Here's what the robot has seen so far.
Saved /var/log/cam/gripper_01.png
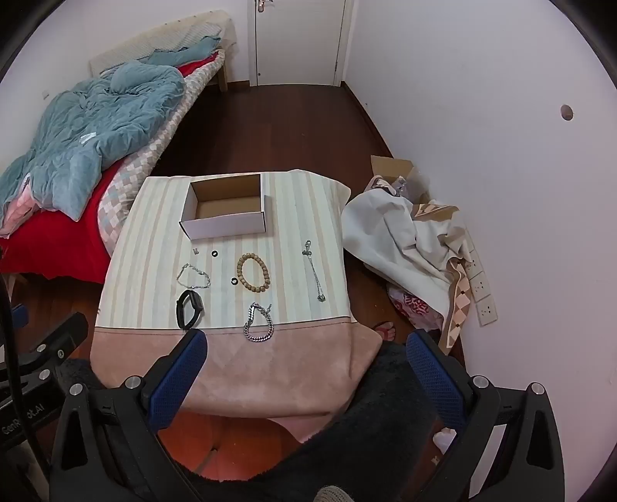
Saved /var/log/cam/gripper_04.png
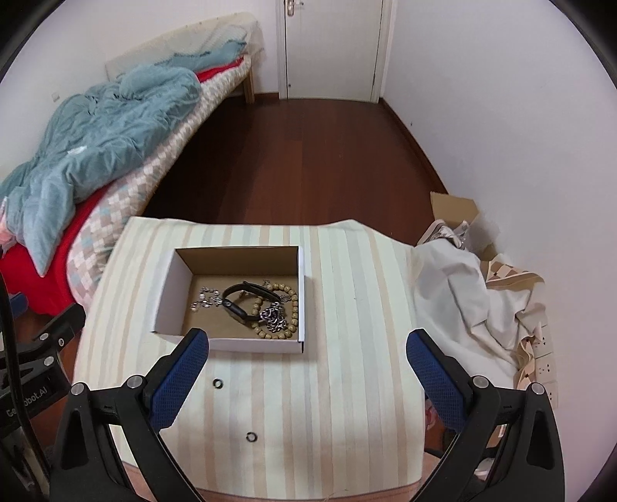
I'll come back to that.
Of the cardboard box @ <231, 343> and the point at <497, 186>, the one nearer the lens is the cardboard box @ <231, 343>.
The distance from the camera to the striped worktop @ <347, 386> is twenty-seven centimetres.
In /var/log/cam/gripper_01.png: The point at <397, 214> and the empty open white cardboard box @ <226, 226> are sixty-three centimetres apart.
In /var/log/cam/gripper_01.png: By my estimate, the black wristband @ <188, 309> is forty-three centimetres from the camera.
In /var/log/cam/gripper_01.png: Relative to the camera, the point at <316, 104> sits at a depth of one hundred seventy-five centimetres.
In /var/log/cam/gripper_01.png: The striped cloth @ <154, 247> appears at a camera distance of forty-nine centimetres.
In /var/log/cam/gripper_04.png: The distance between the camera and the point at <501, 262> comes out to sixty-three centimetres.
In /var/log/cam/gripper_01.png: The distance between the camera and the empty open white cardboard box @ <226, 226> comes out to forty-eight centimetres.
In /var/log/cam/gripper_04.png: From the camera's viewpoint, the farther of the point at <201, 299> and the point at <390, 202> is the point at <390, 202>.
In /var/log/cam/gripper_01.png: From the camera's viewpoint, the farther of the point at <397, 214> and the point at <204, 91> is the point at <204, 91>.
